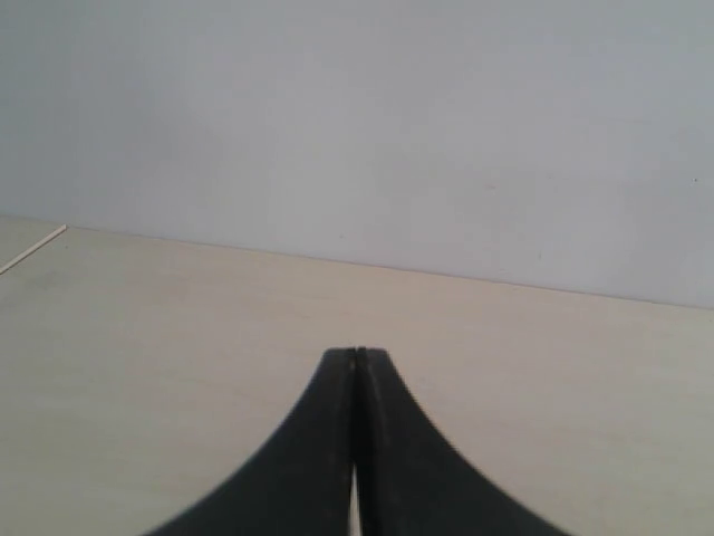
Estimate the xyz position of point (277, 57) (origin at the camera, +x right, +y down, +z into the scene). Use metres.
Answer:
(-0.081, -0.194, 0.578)

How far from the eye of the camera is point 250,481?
0.069 meters

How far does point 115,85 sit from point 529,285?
532mm

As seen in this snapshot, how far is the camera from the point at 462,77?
567mm

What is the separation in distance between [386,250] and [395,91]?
19.3 centimetres

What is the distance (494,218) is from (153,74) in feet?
1.352

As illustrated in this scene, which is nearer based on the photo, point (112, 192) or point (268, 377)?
point (268, 377)

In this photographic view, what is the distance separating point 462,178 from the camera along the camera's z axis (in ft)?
2.026

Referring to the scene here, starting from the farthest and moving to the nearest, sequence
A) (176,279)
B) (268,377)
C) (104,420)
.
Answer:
(176,279) → (268,377) → (104,420)

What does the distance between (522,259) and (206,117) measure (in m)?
0.401

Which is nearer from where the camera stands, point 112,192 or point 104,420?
point 104,420

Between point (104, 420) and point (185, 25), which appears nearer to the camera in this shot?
point (104, 420)

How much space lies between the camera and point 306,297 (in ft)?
1.986

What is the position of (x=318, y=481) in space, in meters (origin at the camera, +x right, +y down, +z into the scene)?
(-0.005, 0.030, 0.069)

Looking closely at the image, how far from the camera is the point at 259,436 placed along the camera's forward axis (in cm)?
40.5

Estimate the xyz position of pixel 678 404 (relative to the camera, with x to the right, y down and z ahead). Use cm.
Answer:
(28.3, 14.1, 48.5)

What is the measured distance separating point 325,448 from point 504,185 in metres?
0.573

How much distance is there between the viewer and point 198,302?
1.884ft

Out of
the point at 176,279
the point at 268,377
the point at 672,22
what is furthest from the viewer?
the point at 176,279

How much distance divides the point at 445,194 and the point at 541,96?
0.143m

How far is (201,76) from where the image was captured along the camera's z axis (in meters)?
0.596

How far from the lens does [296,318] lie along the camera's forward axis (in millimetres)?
562

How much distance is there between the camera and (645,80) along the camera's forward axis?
55.1 centimetres
